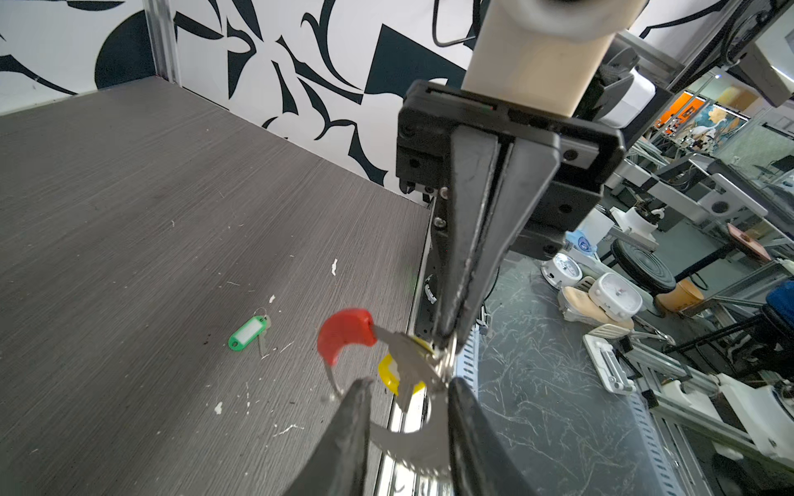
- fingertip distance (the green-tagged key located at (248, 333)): 34.1 centimeters
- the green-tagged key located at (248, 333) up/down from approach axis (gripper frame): down by 17.8 centimeters
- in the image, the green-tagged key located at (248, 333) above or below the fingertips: above
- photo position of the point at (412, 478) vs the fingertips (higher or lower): lower
